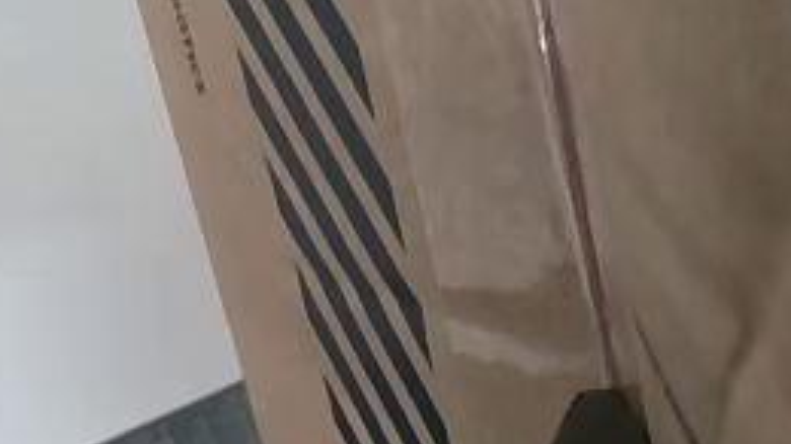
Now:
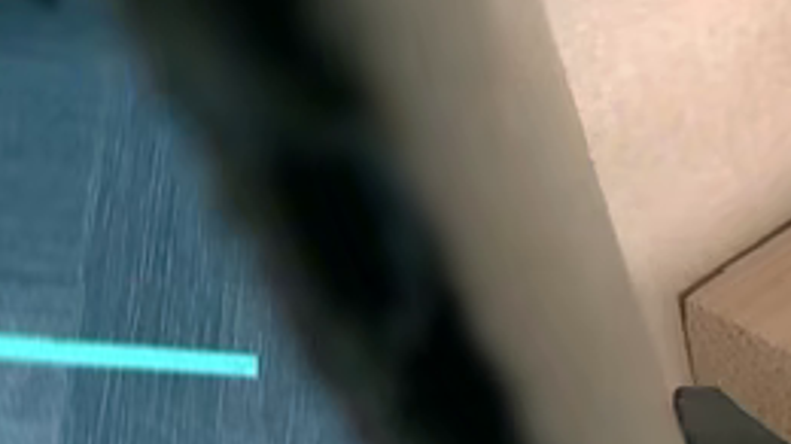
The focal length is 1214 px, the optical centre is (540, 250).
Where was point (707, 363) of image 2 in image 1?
out of view
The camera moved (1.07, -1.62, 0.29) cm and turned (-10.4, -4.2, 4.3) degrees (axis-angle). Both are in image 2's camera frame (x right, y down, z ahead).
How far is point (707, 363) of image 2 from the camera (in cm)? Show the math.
Match in image 1: out of view, so can't triangulate
Depth: about 24.3 cm
